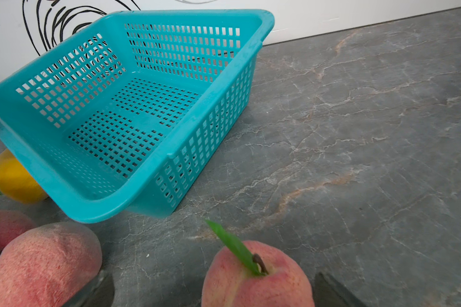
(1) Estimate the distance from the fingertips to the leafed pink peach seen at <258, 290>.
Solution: 4.1 cm.
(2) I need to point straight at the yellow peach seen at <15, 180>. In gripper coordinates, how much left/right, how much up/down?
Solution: Left by 24.1 cm, then down by 6.6 cm.
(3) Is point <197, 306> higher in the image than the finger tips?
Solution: No.
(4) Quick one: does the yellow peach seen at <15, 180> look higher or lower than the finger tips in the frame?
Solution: Higher.
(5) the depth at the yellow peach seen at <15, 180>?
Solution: 25.2 cm.
